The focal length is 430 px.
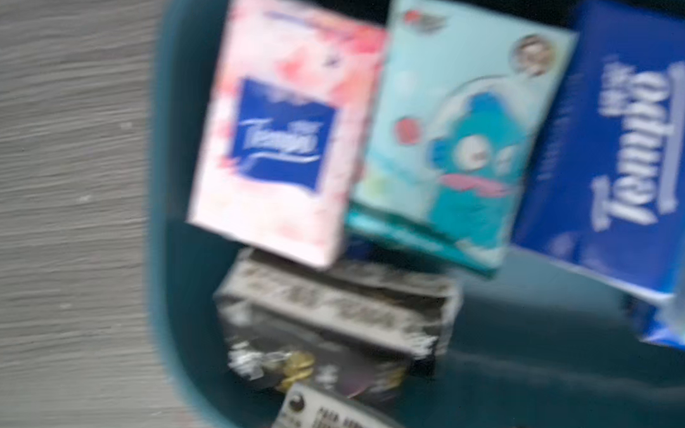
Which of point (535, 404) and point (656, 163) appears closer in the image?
point (656, 163)

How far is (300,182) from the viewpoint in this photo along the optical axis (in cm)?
13.7

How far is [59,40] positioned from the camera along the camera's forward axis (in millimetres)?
226

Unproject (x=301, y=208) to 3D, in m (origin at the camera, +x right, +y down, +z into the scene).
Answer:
(-0.012, -0.002, 0.139)

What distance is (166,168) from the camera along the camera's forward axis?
0.142 meters

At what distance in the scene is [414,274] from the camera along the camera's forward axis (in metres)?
0.158

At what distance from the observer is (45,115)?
0.236 meters

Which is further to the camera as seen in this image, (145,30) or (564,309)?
(145,30)

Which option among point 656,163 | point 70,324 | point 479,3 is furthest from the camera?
point 70,324

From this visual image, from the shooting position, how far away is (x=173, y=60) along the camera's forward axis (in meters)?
0.135

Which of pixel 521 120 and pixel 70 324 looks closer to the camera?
pixel 521 120

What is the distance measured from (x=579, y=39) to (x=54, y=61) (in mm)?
237

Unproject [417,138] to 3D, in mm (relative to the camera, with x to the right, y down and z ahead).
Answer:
(23, -21, 126)

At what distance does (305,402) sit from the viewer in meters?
0.090

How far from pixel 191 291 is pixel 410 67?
0.103 m

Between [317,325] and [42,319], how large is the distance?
192 millimetres

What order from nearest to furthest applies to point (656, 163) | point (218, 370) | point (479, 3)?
1. point (656, 163)
2. point (479, 3)
3. point (218, 370)

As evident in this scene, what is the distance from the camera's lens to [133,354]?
9.83 inches

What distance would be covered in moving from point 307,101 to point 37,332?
0.222 meters

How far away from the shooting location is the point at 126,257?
239 mm

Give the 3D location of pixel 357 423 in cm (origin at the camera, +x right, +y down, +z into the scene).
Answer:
(0.4, 3.8, 8.6)

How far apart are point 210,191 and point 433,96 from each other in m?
0.077

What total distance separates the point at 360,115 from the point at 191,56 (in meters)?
0.054
